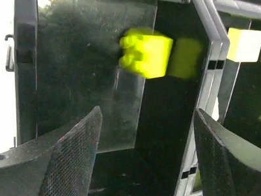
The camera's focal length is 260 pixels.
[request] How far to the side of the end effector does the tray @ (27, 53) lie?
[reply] 5.3 centimetres to the left
